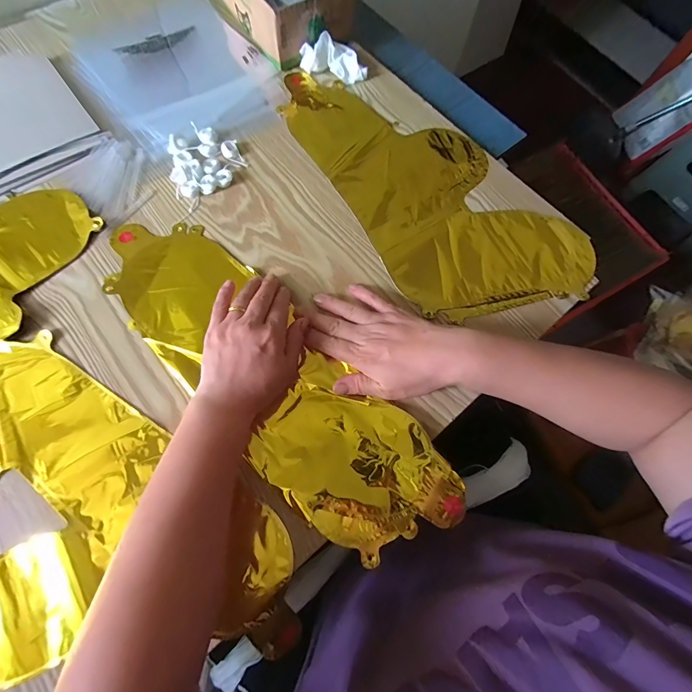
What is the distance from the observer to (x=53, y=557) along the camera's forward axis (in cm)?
29.5

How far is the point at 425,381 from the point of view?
30.9 centimetres

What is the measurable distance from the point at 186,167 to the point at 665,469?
1.851 ft

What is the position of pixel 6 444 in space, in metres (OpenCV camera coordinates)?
(-0.311, 0.090, 0.317)

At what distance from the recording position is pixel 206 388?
29.2cm

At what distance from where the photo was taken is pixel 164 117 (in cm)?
45.1

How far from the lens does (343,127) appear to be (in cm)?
46.6

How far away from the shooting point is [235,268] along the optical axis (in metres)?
0.387

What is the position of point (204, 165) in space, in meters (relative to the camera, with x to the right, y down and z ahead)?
(-0.173, -0.221, 0.423)

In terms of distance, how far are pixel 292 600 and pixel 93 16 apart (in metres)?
0.846

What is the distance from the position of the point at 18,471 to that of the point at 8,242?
0.817 feet

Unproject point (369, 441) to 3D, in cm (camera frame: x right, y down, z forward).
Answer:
(2.2, 9.2, 33.3)

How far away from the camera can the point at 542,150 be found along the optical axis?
85.7 centimetres

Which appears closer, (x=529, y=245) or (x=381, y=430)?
(x=381, y=430)

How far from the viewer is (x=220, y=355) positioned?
0.303 m

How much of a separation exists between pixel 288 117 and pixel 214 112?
9.7cm

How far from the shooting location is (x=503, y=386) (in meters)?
0.301

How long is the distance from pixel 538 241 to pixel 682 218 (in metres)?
1.626

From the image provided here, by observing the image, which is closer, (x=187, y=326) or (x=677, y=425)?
(x=677, y=425)

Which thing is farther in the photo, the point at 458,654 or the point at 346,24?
the point at 346,24

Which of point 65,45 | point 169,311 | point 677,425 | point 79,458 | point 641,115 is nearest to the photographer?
point 677,425

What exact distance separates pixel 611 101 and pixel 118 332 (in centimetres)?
219.2

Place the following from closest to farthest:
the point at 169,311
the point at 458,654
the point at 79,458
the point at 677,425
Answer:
the point at 458,654
the point at 677,425
the point at 79,458
the point at 169,311
